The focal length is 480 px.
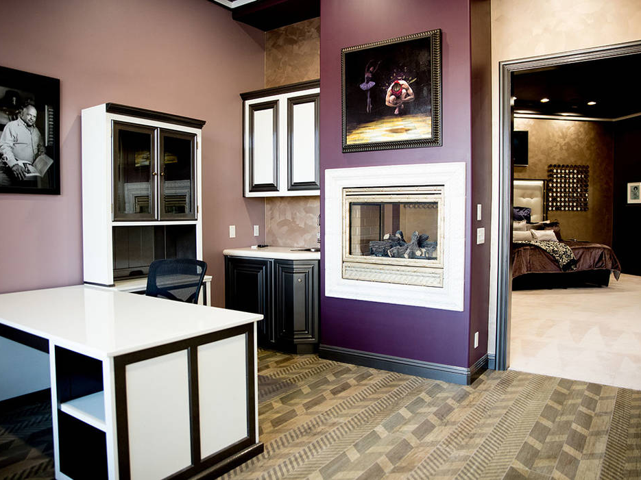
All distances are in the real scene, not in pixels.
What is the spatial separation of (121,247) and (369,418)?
2060 millimetres

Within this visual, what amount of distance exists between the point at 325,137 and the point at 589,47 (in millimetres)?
1899

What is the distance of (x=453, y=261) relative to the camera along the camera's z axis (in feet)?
10.6

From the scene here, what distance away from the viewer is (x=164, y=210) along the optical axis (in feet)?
11.4

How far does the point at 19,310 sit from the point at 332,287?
2086 millimetres

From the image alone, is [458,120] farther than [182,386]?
Yes

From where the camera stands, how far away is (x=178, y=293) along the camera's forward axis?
3.01 m

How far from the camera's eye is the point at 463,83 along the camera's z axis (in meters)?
3.16

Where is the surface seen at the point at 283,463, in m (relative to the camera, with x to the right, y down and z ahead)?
(-0.17, 1.03, 2.21)

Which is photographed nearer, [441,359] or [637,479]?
[637,479]

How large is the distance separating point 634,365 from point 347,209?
2.48 m

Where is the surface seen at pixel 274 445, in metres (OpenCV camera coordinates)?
(-0.23, 1.02, 2.38)

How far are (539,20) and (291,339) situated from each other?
9.82ft

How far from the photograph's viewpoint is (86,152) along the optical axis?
327cm

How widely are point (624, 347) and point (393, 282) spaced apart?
2.28 metres

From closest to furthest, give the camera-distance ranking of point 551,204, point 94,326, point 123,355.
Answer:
point 123,355, point 94,326, point 551,204

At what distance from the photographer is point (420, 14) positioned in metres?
3.30

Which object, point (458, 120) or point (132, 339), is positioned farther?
point (458, 120)

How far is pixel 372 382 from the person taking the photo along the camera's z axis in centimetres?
329

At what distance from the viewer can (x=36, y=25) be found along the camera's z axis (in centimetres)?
310

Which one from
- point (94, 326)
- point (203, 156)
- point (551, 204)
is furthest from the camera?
point (551, 204)

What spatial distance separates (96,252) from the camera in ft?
10.6

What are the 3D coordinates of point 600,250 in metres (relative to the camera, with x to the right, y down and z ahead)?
(4.28, 0.16, 7.36)
